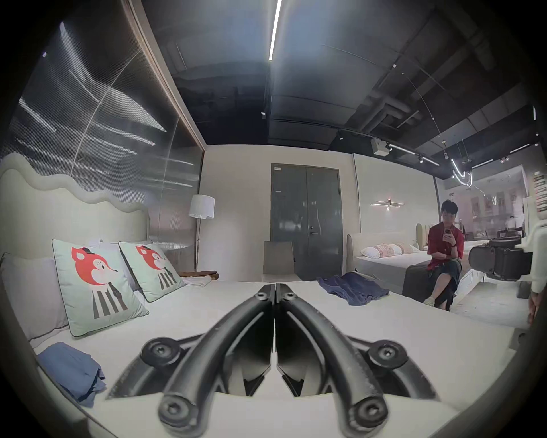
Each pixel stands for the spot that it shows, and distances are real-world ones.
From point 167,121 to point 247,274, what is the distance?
2667 millimetres

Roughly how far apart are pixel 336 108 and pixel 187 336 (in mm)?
2897

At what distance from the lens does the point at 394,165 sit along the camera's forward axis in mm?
3386

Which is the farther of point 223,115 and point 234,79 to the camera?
point 223,115

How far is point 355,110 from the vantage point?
1931mm

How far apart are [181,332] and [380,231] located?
3783 mm

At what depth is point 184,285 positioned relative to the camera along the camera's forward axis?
101.4 cm

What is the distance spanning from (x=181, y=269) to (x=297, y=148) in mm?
3077

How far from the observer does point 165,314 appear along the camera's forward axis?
0.56 meters

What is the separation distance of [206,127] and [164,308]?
11.841ft

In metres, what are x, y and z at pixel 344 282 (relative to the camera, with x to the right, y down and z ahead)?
(0.522, 0.464, 1.067)

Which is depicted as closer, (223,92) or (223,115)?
(223,92)

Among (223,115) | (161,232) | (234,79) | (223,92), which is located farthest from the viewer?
(223,115)

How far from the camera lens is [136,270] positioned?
26.73 inches

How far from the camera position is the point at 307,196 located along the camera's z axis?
3071mm

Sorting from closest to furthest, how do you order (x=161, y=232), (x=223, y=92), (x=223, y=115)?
(x=161, y=232)
(x=223, y=92)
(x=223, y=115)

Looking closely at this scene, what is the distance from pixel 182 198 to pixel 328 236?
2658 millimetres

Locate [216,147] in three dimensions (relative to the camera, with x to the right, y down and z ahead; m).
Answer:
(-1.187, -1.492, 3.010)

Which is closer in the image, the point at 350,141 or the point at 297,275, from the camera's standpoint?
the point at 297,275

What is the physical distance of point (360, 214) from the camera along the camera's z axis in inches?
122.15

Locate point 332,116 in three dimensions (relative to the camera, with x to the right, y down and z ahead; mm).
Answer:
(950, -1662, 2171)

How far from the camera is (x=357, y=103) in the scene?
1776 mm

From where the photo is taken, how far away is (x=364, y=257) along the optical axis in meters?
2.57
